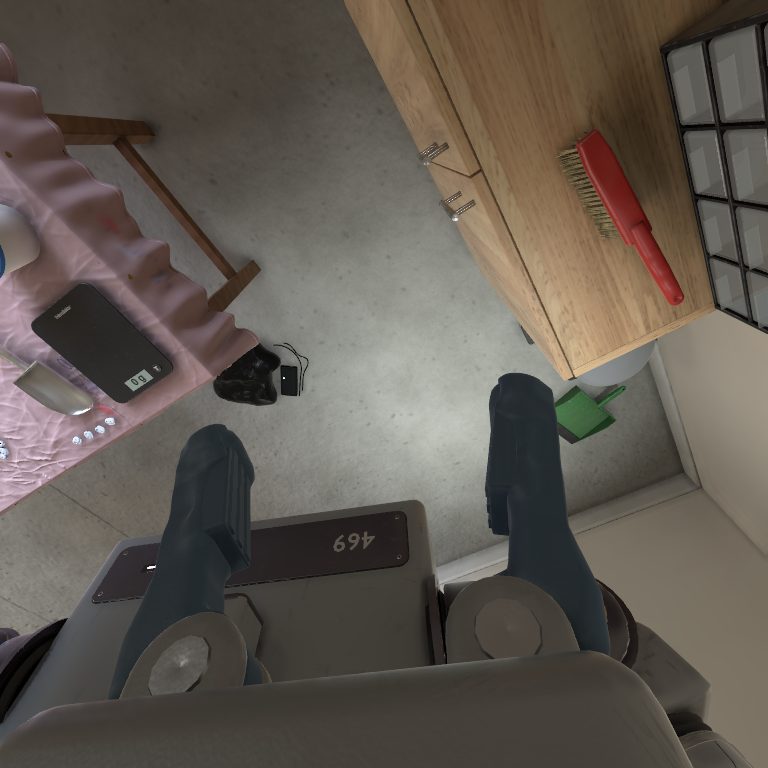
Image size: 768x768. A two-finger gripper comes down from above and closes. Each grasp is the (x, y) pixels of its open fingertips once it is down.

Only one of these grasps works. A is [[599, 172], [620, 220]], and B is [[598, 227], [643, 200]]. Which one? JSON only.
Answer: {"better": "B", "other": "too_narrow"}

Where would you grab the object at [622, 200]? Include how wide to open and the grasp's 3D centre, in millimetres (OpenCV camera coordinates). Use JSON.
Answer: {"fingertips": [[607, 238], [646, 210]], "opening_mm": 57, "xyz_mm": [341, -224, 567]}

